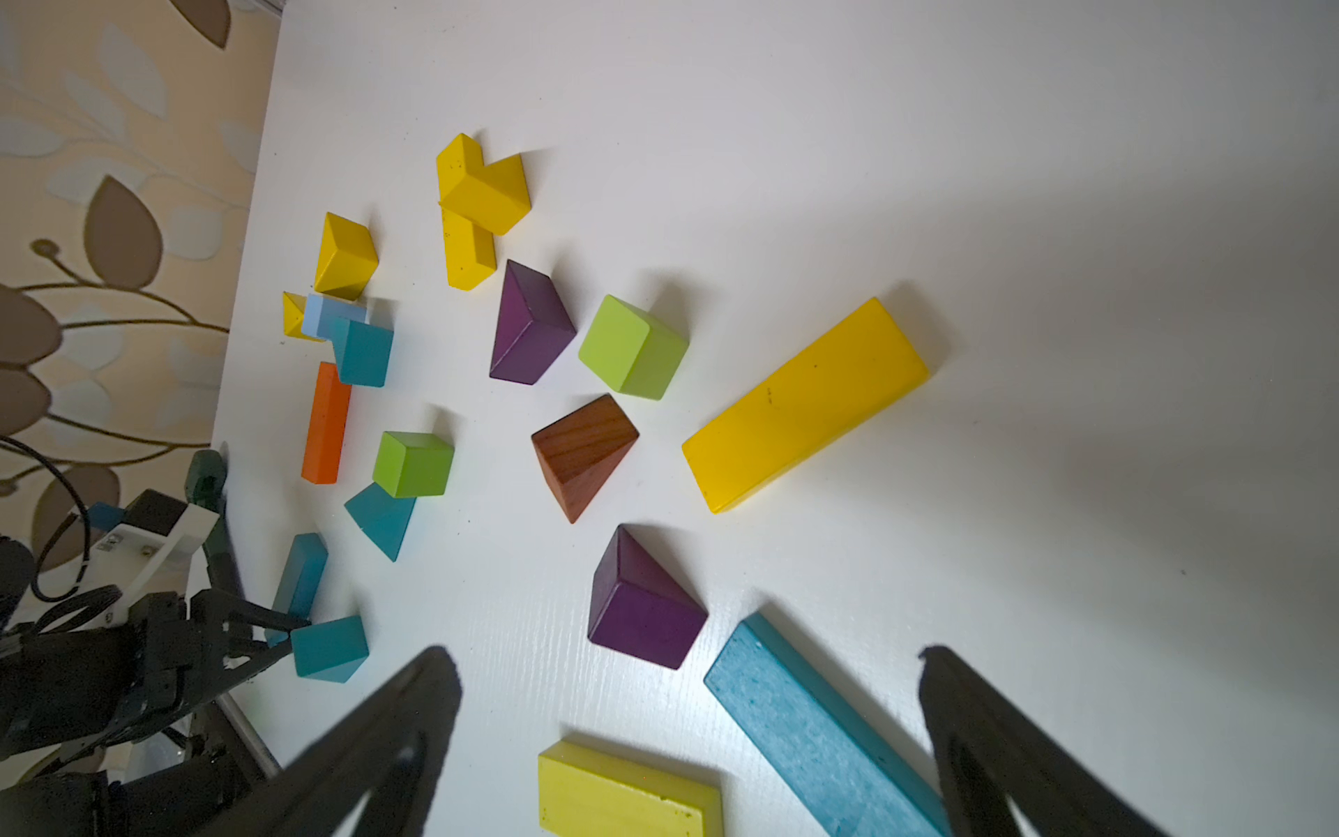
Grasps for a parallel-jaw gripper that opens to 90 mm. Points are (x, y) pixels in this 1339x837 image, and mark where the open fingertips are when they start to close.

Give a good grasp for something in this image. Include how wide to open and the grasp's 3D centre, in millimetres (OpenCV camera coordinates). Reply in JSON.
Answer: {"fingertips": [[419, 511], [439, 421]], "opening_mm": 55, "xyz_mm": [-157, 33, 293]}

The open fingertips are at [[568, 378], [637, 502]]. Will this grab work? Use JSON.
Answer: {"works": true}

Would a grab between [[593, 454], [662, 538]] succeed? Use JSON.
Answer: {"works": false, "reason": "finger_hits_object"}

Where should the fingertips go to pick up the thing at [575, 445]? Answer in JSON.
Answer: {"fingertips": [[562, 414], [619, 492]]}

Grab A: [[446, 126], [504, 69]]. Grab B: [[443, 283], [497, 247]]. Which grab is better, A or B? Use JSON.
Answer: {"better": "B", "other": "misses"}

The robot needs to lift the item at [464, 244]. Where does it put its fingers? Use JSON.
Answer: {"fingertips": [[442, 258], [529, 183]]}

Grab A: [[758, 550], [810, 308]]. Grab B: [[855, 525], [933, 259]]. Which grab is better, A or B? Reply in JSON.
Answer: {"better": "A", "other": "slips"}

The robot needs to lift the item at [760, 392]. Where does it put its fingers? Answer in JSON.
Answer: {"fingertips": [[765, 359], [838, 482]]}

